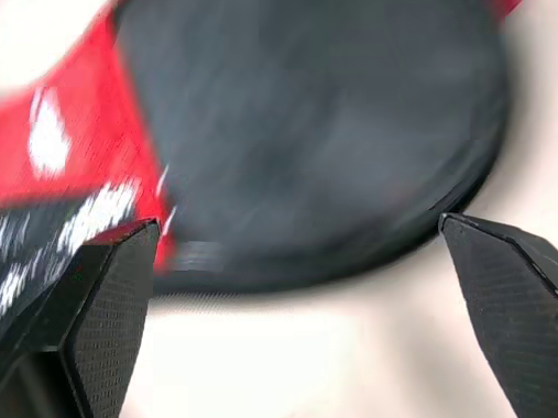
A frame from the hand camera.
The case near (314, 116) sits 185 millimetres from the camera.
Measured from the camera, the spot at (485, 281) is 90 millimetres away.
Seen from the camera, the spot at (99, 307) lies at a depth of 68 millimetres.
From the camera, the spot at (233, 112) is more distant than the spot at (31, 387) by 134 millimetres.
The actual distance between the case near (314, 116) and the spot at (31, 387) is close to 151 millimetres.
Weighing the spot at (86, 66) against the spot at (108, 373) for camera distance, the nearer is the spot at (108, 373).
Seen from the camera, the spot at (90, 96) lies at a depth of 201 millimetres.
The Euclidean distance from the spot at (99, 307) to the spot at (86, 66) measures 174 millimetres.
